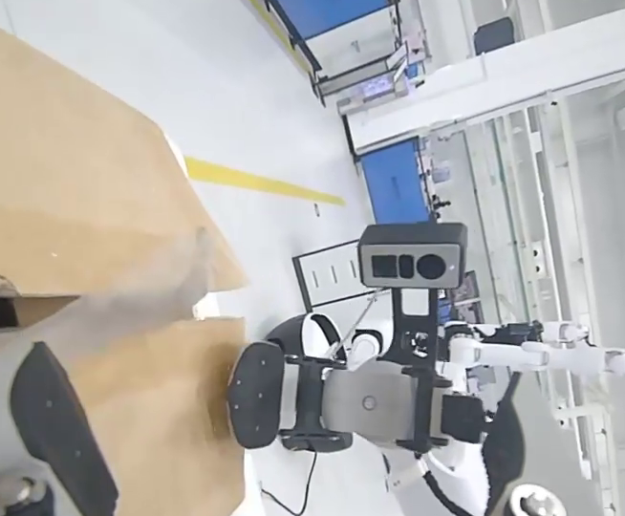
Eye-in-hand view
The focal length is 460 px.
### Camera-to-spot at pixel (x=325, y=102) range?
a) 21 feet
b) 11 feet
a

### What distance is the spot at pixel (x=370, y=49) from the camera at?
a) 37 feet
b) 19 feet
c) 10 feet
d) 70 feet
b

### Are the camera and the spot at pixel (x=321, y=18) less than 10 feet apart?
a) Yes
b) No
b

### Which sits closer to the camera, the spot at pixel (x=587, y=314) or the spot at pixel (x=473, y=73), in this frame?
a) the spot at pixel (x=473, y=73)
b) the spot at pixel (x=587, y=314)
a

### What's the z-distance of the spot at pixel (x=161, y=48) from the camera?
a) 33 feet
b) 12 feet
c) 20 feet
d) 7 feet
d

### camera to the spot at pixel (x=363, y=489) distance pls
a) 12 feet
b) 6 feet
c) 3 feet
a

